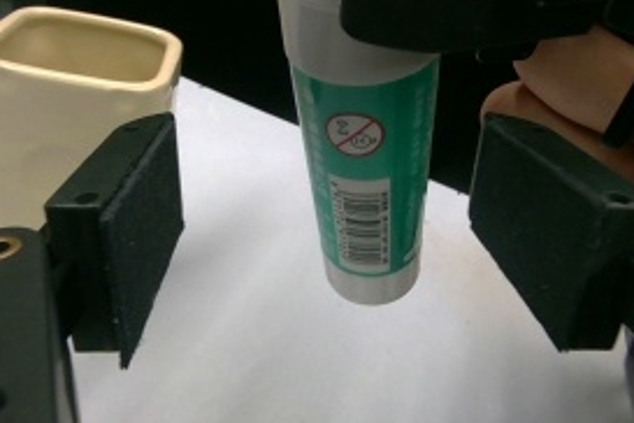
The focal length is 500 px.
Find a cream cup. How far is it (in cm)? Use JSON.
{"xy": [61, 108], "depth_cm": 19.9}
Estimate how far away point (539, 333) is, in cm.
28.3
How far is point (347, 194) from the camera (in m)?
0.10
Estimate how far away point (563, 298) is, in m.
0.08
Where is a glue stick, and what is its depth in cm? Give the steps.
Location: (368, 173)
Opposite edges: (297, 103), (438, 77)
Size in the image = √((438 − 297)² + (103 − 77)²) = 143 px
Actual size ≈ 2.5 cm
Depth = focal length × actual size / size in the image = 500 × 2.5 / 143 = 8.7 cm
